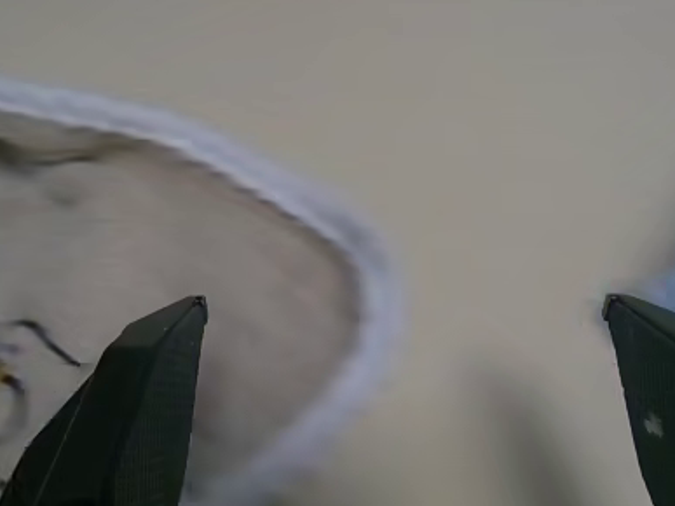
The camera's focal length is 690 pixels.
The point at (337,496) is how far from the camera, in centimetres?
15.5 cm

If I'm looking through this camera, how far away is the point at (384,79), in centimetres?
25.1 cm

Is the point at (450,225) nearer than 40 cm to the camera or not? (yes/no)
yes

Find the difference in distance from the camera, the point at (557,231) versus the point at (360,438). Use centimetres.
3.6 cm

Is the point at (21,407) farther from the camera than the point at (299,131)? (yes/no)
no

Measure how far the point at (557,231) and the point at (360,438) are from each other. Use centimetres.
8.6 cm

